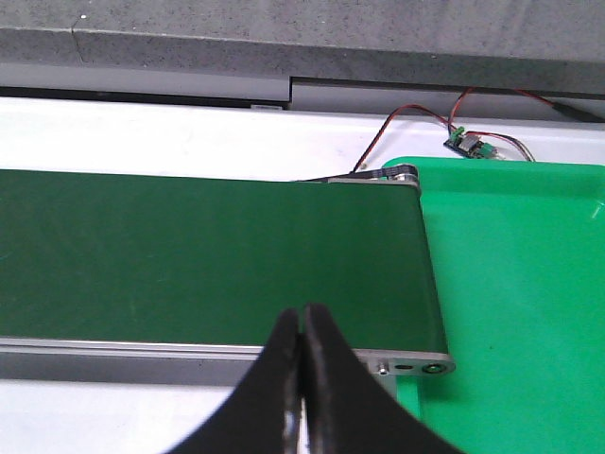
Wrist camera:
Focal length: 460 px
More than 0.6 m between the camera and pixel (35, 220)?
No
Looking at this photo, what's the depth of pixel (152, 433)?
0.324 m
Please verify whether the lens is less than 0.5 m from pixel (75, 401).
Yes
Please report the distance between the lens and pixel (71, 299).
0.315 m
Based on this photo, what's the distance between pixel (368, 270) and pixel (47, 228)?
0.240 m
